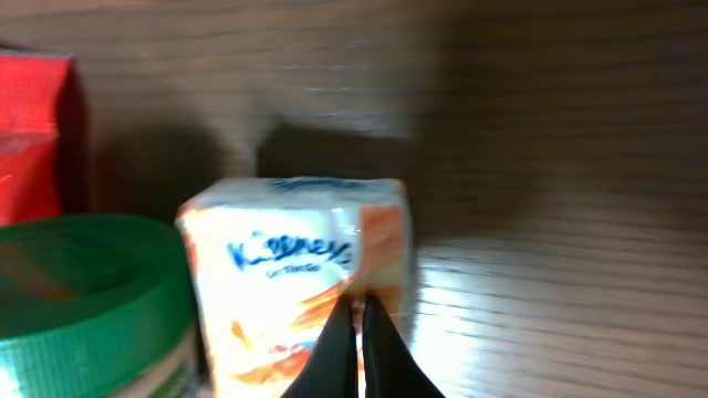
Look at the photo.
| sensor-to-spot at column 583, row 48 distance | 8.1 centimetres |
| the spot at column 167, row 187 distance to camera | 12.4 centimetres |
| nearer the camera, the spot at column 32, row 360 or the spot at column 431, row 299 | the spot at column 32, row 360 |
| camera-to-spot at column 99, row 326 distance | 8.3 centimetres |
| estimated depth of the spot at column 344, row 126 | 10.1 centimetres |
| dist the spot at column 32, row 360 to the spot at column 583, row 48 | 14.1 centimetres |
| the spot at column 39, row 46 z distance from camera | 12.1 centimetres |
